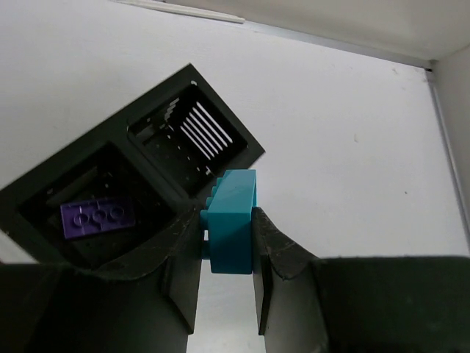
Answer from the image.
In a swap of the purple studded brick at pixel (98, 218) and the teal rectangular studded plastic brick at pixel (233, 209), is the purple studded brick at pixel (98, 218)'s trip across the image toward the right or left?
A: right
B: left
A
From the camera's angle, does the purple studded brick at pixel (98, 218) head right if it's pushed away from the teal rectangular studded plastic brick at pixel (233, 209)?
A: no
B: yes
A
